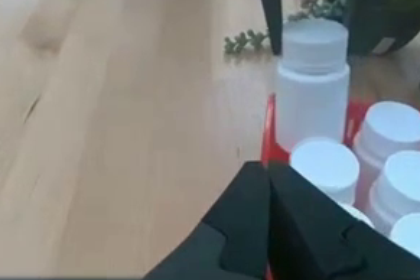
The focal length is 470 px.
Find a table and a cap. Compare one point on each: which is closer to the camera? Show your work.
Table: at (194, 165), depth ≈ 33.5 cm
Cap: at (312, 39), depth ≈ 24.4 cm
Comparison: 24.4 < 33.5
Closer: cap
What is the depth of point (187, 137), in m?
0.357
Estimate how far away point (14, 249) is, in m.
0.279
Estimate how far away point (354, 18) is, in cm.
25.2
